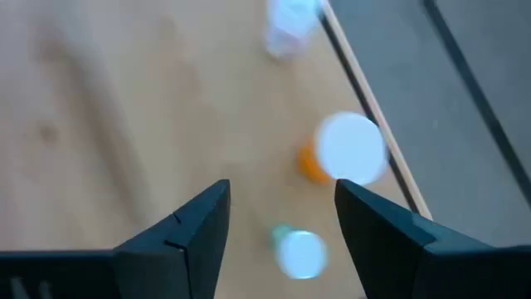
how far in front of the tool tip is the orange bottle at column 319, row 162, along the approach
Close to 0.059m.
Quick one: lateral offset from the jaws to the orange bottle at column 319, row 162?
My estimate is 0.024m to the right.
